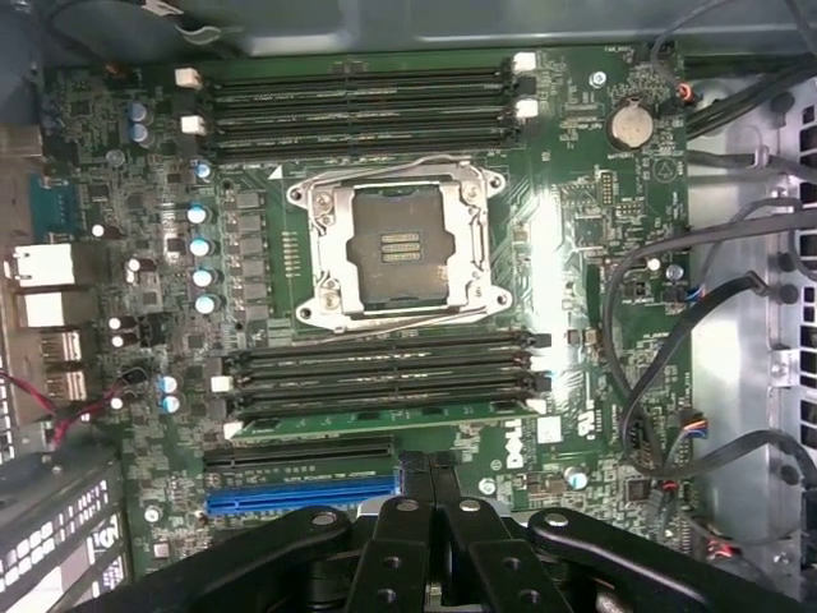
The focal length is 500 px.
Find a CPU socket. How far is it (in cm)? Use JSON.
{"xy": [401, 252], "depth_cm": 23.8}
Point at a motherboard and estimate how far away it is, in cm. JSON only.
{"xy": [310, 268], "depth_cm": 23.9}
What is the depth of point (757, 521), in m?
0.265
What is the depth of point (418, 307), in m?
0.241
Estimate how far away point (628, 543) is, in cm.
9.1
